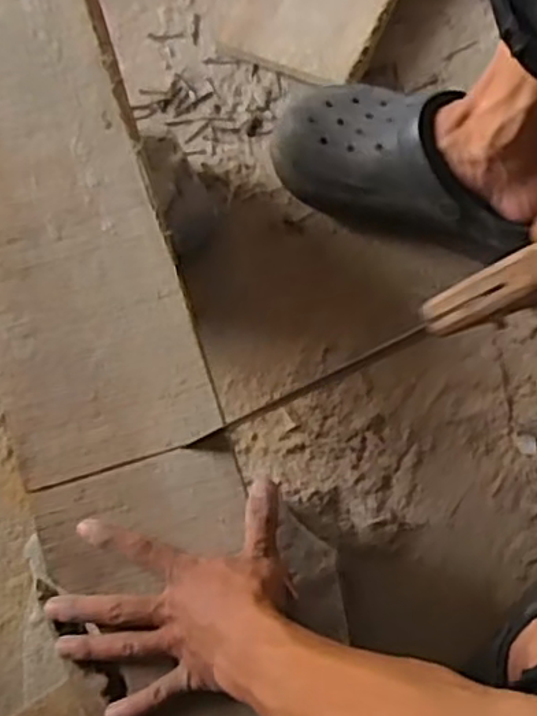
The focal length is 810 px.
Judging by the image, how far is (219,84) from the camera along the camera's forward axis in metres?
0.81

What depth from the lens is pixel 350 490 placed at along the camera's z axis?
2.263 feet

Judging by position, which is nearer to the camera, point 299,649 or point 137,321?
point 299,649

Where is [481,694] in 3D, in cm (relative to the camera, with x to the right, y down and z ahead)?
(8.0, 12.7, 28.7)

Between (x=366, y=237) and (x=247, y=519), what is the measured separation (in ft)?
1.03

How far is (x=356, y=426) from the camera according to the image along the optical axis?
70.9cm

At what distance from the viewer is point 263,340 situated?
734 millimetres

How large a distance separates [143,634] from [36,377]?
0.20 metres

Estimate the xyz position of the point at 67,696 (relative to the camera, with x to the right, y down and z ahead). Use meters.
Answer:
(-0.139, 0.239, 0.564)

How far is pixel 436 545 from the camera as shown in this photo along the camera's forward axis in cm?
67.0

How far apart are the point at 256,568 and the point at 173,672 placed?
0.315ft

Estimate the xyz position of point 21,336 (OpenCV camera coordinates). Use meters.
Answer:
(-0.173, -0.012, 0.601)

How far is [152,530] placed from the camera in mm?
564

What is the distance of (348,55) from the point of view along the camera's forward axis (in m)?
0.78

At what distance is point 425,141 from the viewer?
2.144ft

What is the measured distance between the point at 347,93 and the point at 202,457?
35.5 centimetres

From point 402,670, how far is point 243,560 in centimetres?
21.2

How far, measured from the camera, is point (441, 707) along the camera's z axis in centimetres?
28.3

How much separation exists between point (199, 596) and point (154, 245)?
251 millimetres
